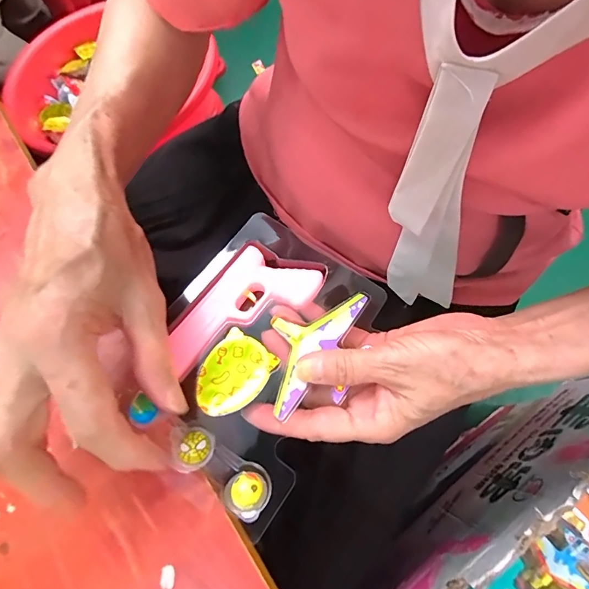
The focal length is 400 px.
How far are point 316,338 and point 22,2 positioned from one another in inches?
57.75

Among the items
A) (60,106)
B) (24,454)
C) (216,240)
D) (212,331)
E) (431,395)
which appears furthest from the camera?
(60,106)

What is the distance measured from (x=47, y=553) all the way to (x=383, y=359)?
0.727ft

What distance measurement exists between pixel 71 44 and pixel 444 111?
768 millimetres

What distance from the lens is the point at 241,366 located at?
25.7cm

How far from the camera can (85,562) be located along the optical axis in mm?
235

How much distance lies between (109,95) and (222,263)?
0.200m

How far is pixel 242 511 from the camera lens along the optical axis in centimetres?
22.1

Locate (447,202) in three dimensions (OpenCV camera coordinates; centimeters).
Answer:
(9.6, -5.8, 24.7)

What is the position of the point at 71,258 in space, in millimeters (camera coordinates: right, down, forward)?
(-103, -17, 196)

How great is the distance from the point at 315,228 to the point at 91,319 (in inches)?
8.55

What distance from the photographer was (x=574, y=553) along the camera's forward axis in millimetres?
380

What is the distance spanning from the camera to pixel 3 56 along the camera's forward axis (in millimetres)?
907

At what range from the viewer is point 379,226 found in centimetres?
31.1

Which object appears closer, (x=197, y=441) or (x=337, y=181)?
(x=197, y=441)

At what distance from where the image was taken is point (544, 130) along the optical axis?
18.7 centimetres

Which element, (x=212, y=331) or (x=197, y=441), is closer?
(x=197, y=441)

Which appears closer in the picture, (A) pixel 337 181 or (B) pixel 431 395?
(B) pixel 431 395

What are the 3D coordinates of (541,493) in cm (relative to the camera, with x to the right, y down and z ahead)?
(23.4, 18.8, 36.4)

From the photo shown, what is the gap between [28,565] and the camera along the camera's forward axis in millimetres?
238

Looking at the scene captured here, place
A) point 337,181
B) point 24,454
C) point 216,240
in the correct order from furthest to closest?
point 216,240, point 337,181, point 24,454

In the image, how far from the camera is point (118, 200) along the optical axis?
0.735 ft

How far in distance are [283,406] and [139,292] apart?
107 mm
